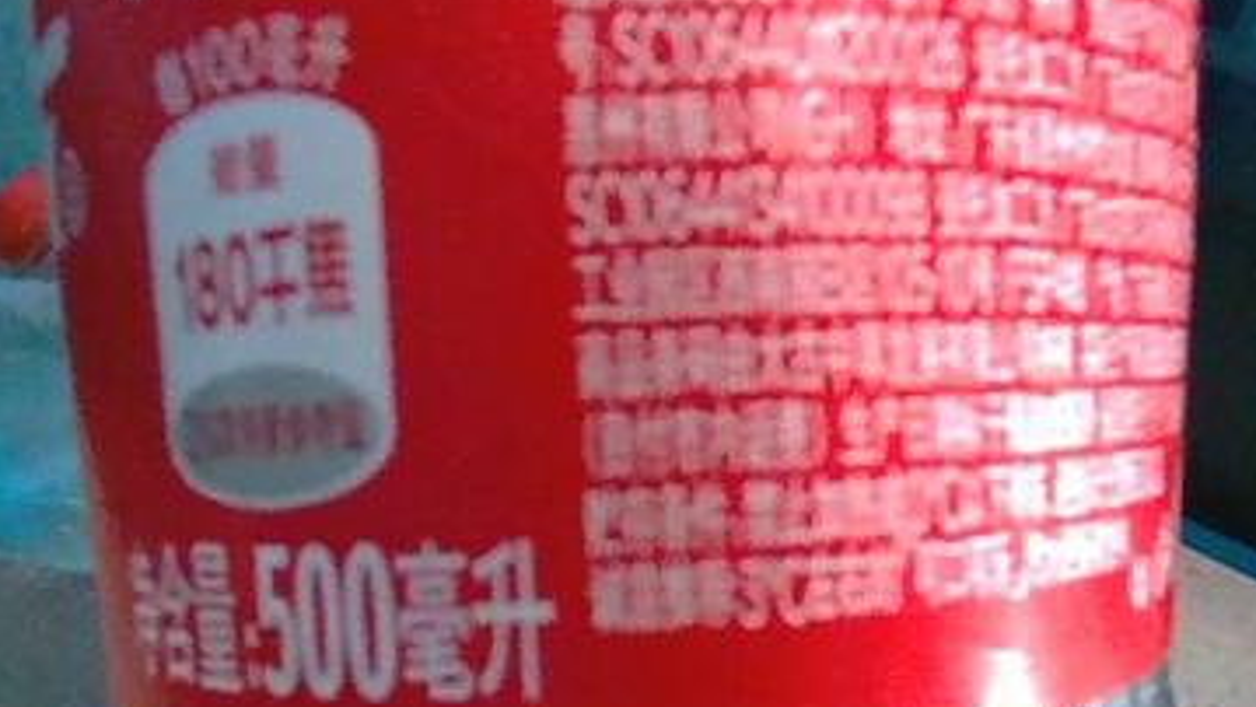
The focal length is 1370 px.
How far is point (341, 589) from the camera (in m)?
0.054
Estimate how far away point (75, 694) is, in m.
0.332
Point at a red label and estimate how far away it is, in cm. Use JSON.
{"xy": [621, 124], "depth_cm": 5.0}
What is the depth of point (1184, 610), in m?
0.685
